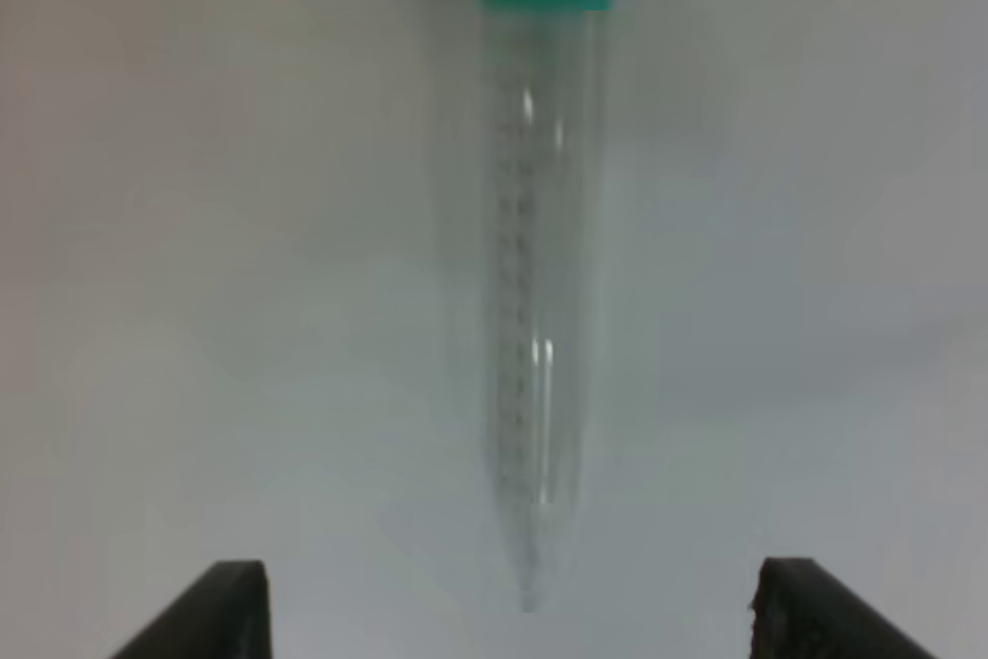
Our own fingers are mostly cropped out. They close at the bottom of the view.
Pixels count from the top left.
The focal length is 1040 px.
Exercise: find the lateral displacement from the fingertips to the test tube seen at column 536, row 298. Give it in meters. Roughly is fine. Right: 0.01 m.
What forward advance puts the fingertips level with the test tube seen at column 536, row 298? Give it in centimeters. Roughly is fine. Around 9 cm.
